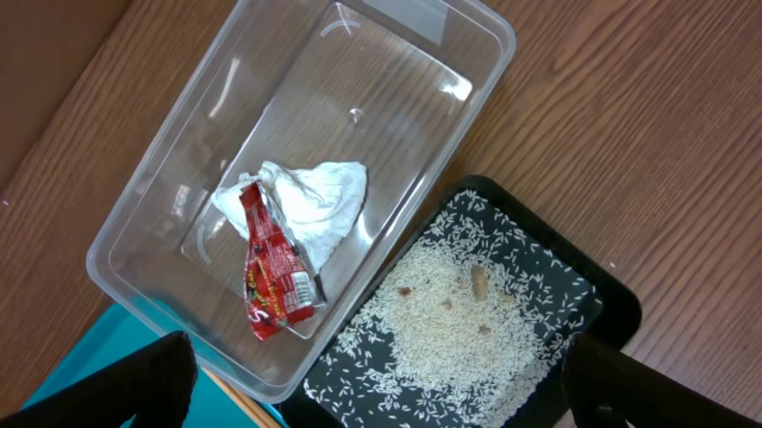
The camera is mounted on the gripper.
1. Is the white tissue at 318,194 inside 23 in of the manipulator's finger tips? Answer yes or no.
yes
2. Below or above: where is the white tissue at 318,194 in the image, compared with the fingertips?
above
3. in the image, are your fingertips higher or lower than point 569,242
lower
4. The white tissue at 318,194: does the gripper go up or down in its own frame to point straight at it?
down
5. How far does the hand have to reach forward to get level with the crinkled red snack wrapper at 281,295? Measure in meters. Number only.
0.209
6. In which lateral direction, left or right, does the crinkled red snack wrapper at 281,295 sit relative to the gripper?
left
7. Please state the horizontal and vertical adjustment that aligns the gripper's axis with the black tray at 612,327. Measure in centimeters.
19.7 to the right and 15.2 down
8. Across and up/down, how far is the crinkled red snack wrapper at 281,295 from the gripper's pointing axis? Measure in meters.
0.087 to the left and 0.138 down
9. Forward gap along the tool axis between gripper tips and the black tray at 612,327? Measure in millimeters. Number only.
184
